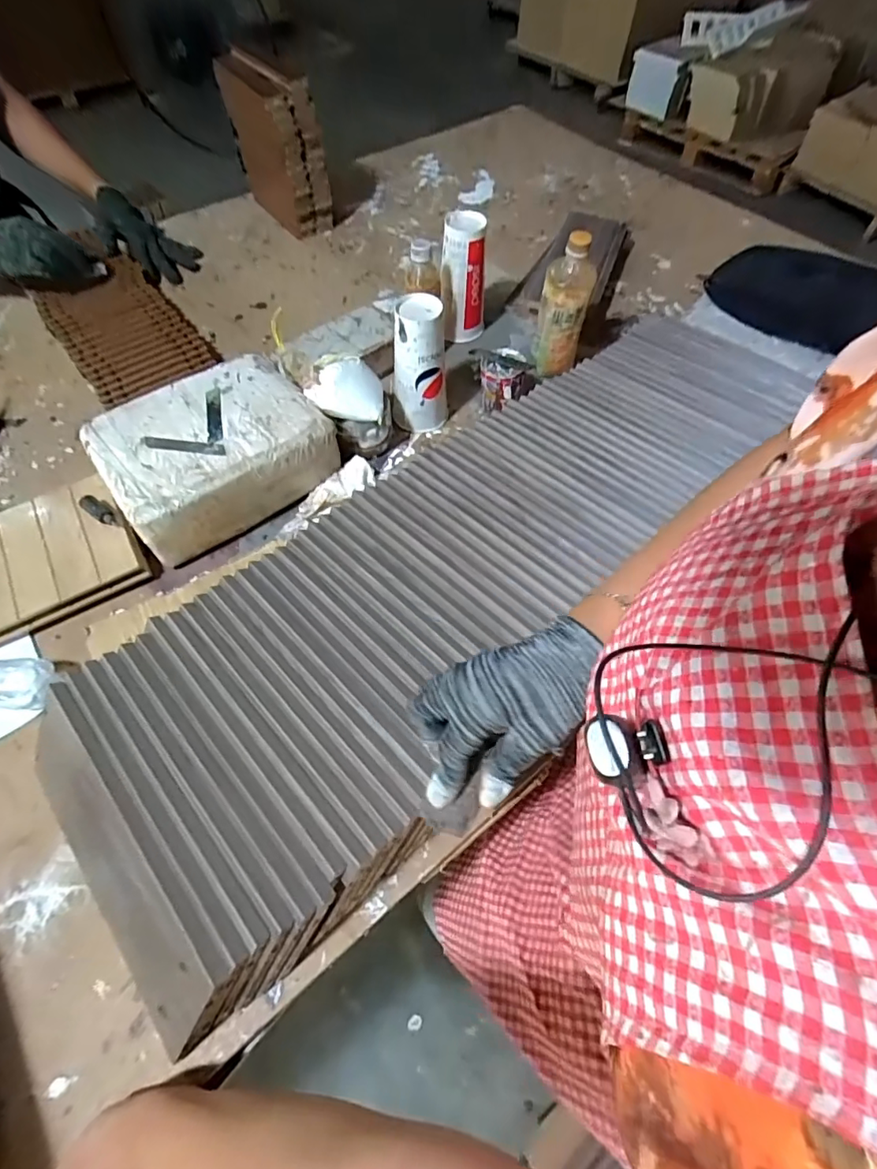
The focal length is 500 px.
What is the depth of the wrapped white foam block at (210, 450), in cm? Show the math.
Endpoints: (115, 504), (309, 400)
Actual size: about 29.0 cm
Size in the image = sqrt((309 - 115)^2 + (504 - 400)^2) = 220 px
Distance = focal length * actual size / size in the image = 500 * 29.0 / 220 = 65.9 cm
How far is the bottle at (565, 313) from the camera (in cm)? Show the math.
Endpoints: (581, 229), (549, 377)
Actual size: about 22.2 cm
Size in the image = sqrt((581 - 549)^2 + (377 - 229)^2) = 151 px
Distance = focal length * actual size / size in the image = 500 * 22.2 / 151 = 73.5 cm
